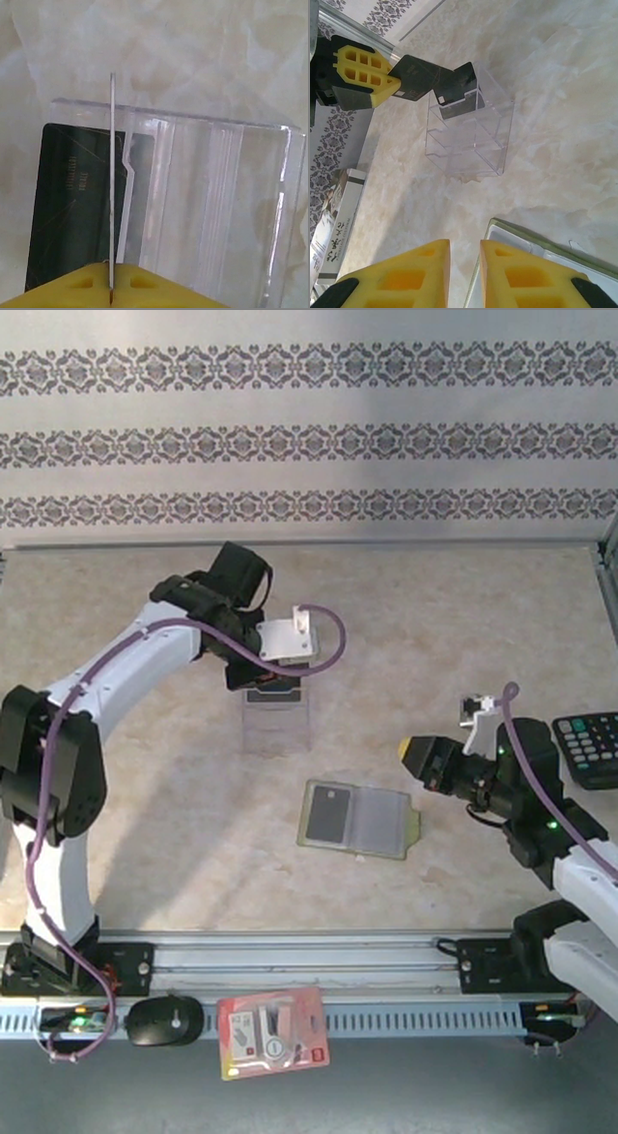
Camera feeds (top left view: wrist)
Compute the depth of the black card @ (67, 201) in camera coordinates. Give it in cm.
16.2 cm

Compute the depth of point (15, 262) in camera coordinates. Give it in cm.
22.8 cm

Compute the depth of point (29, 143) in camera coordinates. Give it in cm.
22.4 cm

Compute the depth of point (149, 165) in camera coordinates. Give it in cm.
20.7 cm

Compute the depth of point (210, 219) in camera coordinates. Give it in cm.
21.4 cm

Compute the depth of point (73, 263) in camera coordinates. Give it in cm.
16.5 cm

